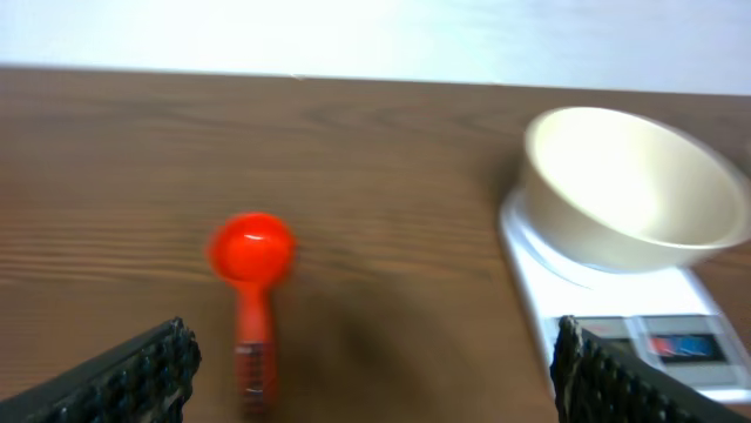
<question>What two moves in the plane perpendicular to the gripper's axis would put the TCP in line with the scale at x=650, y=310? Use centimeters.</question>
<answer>right by 22.1 centimeters and down by 13.5 centimeters</answer>
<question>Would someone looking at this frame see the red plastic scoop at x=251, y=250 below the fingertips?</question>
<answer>no</answer>
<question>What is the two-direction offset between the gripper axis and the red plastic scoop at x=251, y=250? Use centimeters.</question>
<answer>left by 10.8 centimeters and down by 9.8 centimeters</answer>
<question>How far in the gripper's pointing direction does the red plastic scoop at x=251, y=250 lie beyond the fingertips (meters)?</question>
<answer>0.203 meters</answer>
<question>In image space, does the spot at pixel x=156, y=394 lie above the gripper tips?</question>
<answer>no</answer>
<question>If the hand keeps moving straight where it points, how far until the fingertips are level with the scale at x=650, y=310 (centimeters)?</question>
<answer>17.1 centimeters</answer>
